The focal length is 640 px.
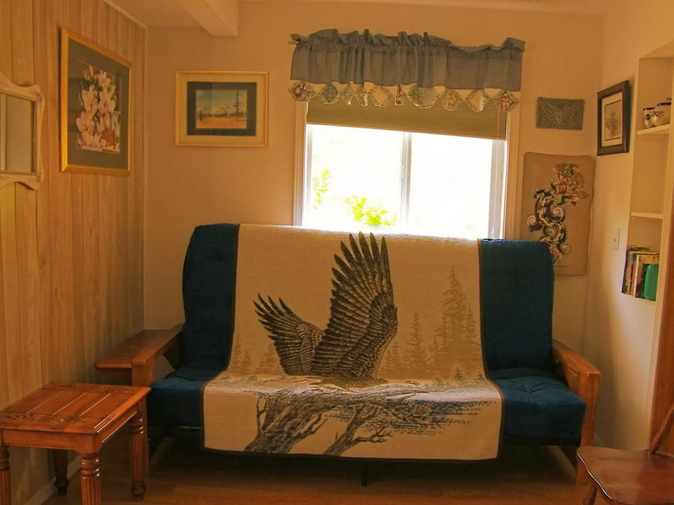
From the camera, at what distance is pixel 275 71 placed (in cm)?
359

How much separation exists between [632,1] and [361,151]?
1562 mm

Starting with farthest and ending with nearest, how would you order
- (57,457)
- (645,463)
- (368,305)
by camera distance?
(368,305) > (57,457) > (645,463)

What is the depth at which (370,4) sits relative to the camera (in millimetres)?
3509

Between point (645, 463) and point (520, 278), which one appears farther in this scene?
point (520, 278)

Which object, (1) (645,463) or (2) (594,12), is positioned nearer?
(1) (645,463)

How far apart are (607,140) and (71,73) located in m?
2.59

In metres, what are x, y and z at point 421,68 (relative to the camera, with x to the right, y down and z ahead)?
(0.46, -1.00, 3.47)

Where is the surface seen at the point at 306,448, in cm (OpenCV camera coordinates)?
(-13, 85, 274)

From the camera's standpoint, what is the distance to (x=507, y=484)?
2.88m

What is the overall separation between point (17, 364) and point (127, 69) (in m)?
1.66

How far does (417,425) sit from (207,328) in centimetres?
121

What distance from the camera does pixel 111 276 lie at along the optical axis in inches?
129

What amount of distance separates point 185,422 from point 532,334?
1770 mm

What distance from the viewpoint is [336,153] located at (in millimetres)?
3658

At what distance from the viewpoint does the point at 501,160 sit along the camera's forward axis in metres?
3.63

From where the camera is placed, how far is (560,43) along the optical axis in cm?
352

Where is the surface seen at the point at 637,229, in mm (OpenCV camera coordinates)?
(1452, -110, 3022)

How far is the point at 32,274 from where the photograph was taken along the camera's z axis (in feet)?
8.25

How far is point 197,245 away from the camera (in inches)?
131

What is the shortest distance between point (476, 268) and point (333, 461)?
1.21 meters

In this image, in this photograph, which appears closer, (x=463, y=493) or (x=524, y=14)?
(x=463, y=493)

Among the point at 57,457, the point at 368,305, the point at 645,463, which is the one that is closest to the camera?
the point at 645,463
